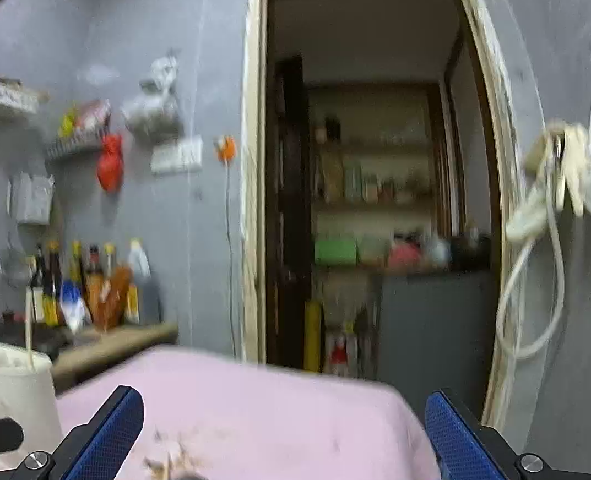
Find the depth of the holder seen at 9,392. Use meters. Format: JSON
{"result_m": 0.179}
Is pixel 324,393 in front of pixel 412,247, as seen from the camera? Format: JSON
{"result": true}
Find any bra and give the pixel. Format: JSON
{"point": null}
